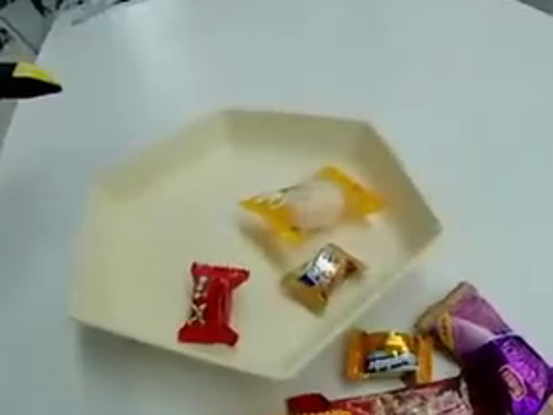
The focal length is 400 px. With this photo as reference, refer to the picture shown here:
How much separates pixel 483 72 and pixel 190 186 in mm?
383

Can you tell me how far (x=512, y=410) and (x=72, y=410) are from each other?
0.220 meters

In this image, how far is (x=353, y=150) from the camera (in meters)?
0.280

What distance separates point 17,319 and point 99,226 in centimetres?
8.7

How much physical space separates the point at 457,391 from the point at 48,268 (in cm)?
26.9

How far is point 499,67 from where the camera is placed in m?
0.456

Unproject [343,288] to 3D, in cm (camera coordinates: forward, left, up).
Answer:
(20.4, -3.5, -4.2)

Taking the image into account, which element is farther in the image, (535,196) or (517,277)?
(535,196)

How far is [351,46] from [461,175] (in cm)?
29.3

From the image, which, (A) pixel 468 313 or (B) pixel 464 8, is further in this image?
(B) pixel 464 8

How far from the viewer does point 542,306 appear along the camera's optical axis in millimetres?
190

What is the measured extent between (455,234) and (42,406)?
26.9cm

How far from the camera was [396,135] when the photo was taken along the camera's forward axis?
32.6 centimetres

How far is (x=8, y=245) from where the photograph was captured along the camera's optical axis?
281 millimetres

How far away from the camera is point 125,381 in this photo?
0.183m

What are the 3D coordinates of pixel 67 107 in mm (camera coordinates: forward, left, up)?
(473, 274, 147)

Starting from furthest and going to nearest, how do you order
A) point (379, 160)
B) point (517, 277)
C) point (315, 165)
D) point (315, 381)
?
point (315, 165) > point (379, 160) > point (517, 277) > point (315, 381)

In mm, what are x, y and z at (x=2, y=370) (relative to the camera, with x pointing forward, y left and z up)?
(194, 175, -90)

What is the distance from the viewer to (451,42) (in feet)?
1.718

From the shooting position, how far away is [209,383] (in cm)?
17.9

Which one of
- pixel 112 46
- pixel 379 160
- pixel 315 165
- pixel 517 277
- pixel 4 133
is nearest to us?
pixel 517 277

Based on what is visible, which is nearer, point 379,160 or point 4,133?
point 379,160

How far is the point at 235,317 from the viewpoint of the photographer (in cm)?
19.9
